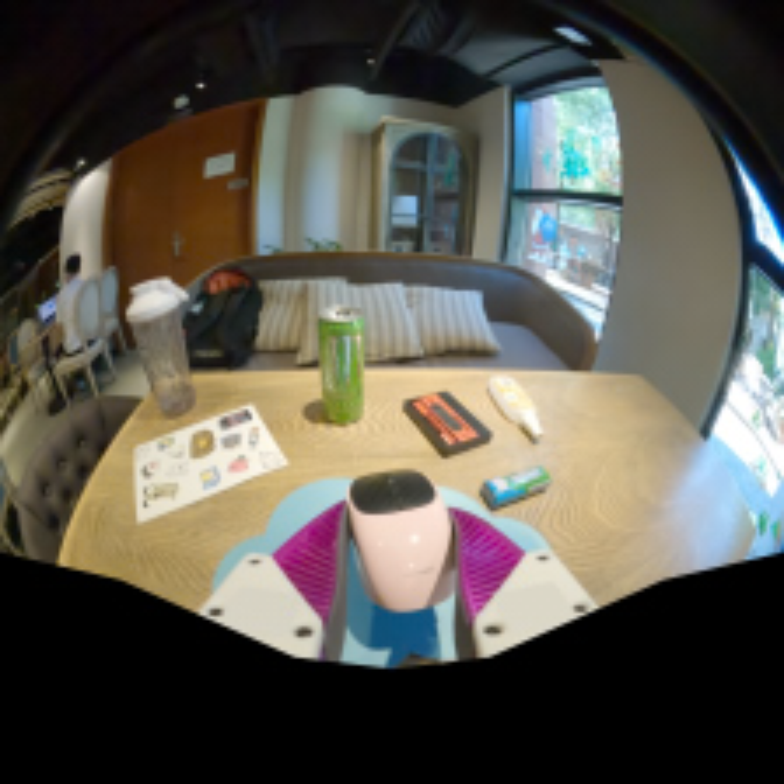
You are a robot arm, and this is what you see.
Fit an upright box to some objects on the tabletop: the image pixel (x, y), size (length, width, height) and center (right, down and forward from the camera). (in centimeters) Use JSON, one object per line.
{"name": "blue green gum pack", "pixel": [502, 491], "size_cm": [8.6, 3.0, 2.1], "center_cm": [14.5, 11.1, 31.9]}

